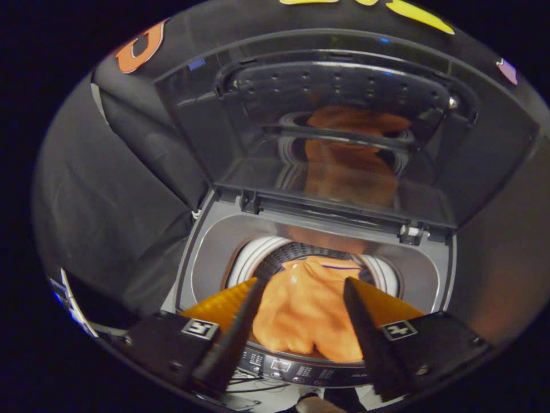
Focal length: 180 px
distance camera to the washer located at <204, 269>	0.23 m
the surface at <214, 172> vs the round drum located at <255, 258> closest	the surface at <214, 172>
